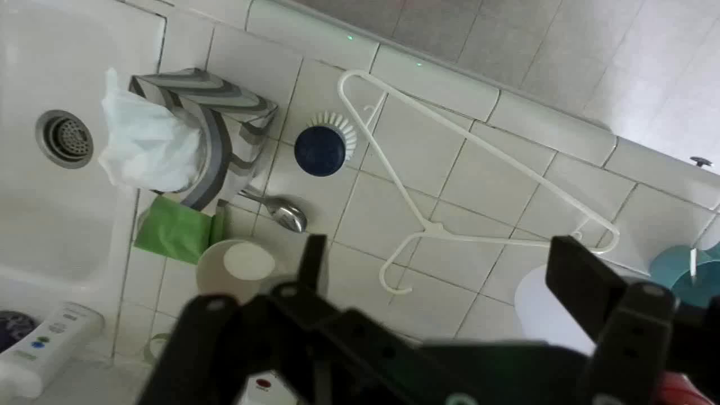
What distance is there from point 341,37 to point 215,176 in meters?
0.22

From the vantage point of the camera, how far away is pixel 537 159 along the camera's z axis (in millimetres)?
517

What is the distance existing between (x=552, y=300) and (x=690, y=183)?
0.22 m

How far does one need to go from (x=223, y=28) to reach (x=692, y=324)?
1.698ft

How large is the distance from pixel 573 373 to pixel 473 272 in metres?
0.51

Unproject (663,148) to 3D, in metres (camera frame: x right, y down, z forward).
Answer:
(1.027, -0.186, 1.406)

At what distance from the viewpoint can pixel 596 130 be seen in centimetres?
50.5

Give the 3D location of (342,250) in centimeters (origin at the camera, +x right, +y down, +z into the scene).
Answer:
(-2.7, 6.7, 58.5)

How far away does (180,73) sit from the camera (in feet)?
1.52

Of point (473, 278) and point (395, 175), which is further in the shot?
point (473, 278)

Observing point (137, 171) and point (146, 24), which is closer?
point (137, 171)

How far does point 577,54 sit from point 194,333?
1.53 meters

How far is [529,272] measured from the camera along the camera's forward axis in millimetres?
574

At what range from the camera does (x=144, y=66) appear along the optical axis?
1.693 feet

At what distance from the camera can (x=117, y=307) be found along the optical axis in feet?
2.14

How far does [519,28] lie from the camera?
1.33 metres

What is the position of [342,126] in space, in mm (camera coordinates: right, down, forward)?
(-24, -95, 507)

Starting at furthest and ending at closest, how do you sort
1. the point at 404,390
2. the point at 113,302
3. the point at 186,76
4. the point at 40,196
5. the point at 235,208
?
the point at 40,196
the point at 113,302
the point at 235,208
the point at 186,76
the point at 404,390

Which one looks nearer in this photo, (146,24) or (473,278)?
(146,24)

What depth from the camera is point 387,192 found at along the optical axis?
0.55m

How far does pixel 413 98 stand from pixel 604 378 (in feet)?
1.50

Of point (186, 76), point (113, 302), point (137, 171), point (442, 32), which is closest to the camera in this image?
point (137, 171)

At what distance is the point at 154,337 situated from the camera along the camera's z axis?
62.7 centimetres
